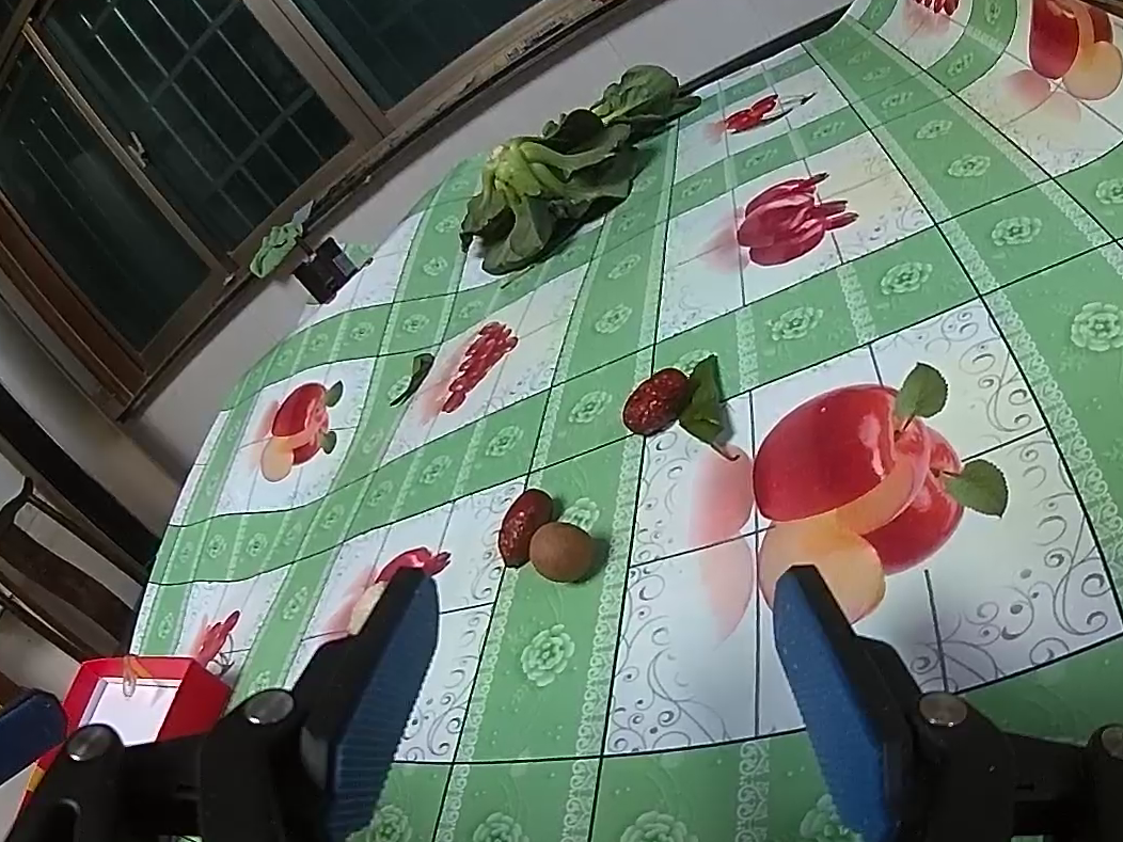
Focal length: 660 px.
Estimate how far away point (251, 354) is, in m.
1.674
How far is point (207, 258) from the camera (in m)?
1.577
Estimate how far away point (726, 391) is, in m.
0.255
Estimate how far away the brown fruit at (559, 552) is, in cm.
22.3
